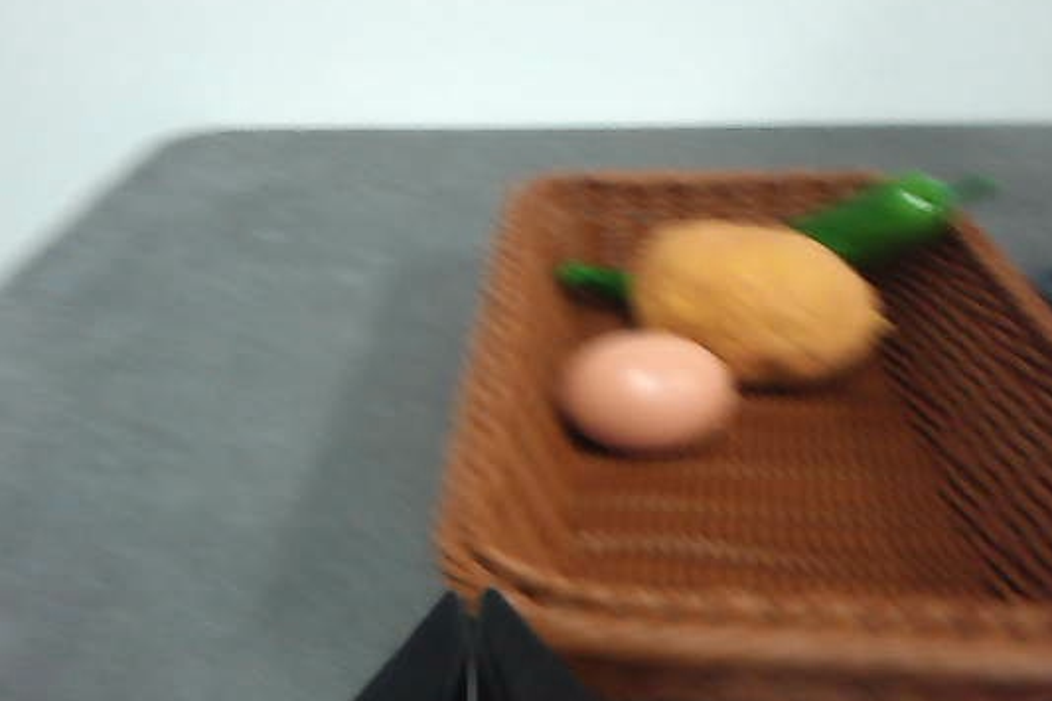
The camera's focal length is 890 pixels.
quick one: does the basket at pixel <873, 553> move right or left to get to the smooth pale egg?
Left.

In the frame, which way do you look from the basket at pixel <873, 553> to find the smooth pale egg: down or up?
Up.

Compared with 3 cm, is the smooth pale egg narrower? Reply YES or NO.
NO.

